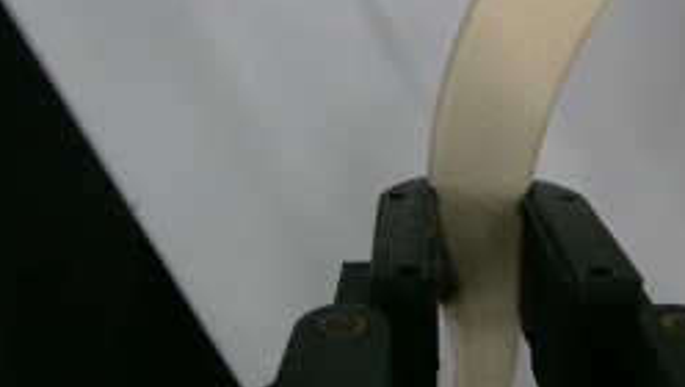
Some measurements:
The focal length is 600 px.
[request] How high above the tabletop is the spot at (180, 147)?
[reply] 0.000 metres
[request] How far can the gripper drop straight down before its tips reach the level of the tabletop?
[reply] 0.052 metres
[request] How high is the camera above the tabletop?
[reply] 0.162 metres
